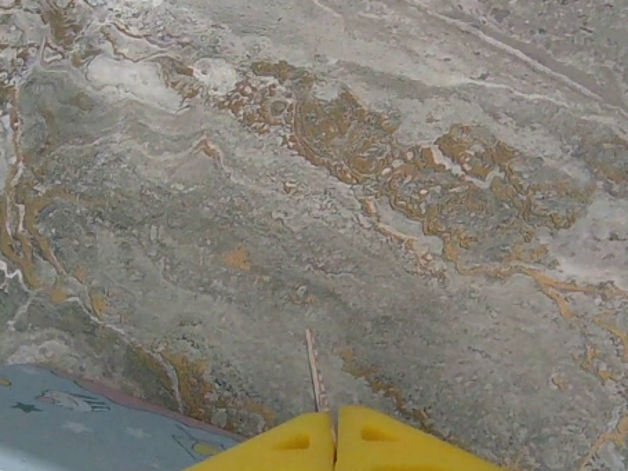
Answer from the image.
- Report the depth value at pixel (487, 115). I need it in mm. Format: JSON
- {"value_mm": 173}
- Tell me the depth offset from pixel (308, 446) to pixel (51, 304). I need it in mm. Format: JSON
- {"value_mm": 101}
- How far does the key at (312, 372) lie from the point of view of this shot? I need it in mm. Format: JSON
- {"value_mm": 165}
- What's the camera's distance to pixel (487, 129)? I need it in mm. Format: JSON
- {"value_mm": 172}
